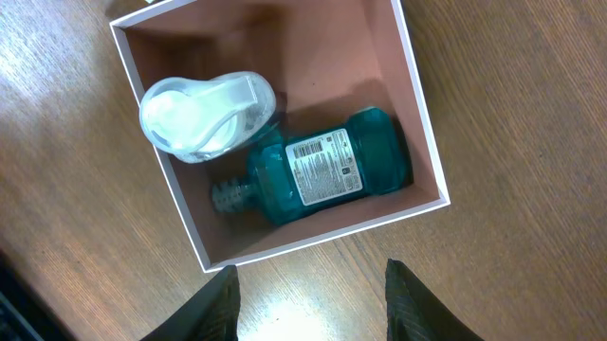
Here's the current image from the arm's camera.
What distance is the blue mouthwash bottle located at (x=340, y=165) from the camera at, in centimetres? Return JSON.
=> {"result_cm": 27}
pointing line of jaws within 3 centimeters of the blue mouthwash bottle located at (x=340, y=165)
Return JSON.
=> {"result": false}
